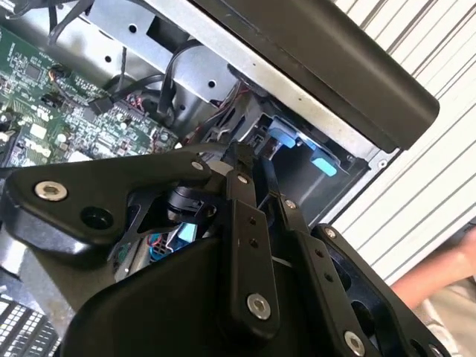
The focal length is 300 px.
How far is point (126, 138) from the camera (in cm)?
30.4
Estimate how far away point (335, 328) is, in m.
0.066
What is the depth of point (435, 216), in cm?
38.9
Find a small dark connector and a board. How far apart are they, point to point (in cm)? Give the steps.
Small dark connector: at (100, 105), depth ~ 26.5 cm
Board: at (45, 129), depth ~ 29.5 cm
Gap across the image ~ 7.1 cm
Depth gap = 29.5 - 26.5 = 3.0 cm
Distance = sqrt(gap across the image**2 + depth gap**2) = sqrt(7.1**2 + 3.0**2) = 7.7 cm
